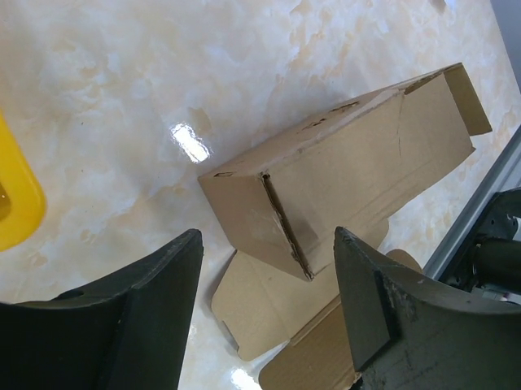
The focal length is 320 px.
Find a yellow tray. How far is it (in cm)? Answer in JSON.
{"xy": [22, 199], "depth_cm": 13.1}
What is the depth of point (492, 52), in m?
0.421
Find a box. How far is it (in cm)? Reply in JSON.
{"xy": [344, 168], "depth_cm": 16.5}
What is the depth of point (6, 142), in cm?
12.8
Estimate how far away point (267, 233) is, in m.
0.171
